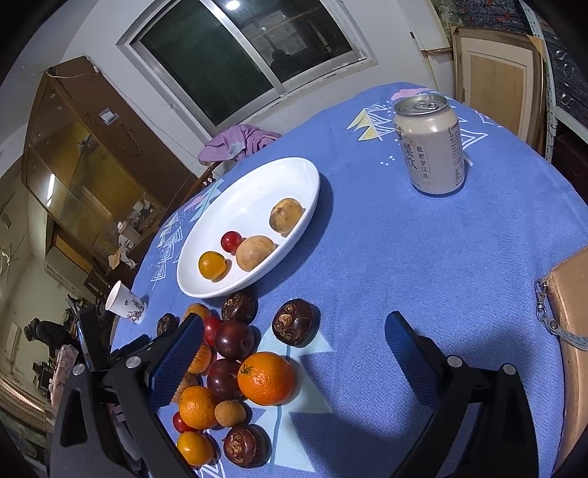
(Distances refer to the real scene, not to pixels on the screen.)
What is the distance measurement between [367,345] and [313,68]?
4.695ft

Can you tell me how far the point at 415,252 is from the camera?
177 millimetres

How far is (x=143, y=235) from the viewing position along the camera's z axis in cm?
115.6

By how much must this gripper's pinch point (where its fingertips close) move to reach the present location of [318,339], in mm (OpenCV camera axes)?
(18, 38, 50)

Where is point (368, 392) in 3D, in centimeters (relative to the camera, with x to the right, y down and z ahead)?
(5.2, 10.0, 13.2)

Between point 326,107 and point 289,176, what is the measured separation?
1067 millimetres

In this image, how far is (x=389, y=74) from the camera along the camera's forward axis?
0.907 metres

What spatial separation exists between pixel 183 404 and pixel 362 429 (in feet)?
0.518

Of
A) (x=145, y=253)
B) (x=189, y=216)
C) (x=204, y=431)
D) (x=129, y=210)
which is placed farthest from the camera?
(x=129, y=210)

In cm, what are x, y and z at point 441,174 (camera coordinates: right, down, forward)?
(13.5, -7.0, 17.0)

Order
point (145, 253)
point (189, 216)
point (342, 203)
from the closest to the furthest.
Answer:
1. point (342, 203)
2. point (189, 216)
3. point (145, 253)

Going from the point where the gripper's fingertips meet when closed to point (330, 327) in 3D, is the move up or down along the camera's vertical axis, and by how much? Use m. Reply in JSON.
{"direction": "down", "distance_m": 0.028}

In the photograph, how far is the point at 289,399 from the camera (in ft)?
0.516

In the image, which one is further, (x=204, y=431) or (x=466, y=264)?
(x=204, y=431)

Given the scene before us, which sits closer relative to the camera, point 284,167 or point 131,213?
point 284,167

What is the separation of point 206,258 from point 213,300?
0.058 meters

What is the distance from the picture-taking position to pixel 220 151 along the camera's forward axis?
1056 mm

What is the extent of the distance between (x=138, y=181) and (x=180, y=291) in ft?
3.371

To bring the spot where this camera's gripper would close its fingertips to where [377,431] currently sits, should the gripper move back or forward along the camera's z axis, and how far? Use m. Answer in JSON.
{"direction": "back", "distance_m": 0.020}

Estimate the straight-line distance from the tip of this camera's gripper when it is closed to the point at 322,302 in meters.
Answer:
0.076

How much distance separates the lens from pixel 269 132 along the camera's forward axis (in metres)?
0.991

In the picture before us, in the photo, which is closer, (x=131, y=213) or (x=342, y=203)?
(x=342, y=203)

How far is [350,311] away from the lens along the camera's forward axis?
7.10 inches

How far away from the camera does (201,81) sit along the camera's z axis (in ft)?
3.510

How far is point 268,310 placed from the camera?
22.7 cm

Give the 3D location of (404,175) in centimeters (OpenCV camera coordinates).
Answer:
(12.9, -9.0, 23.7)

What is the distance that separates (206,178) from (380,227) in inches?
46.16
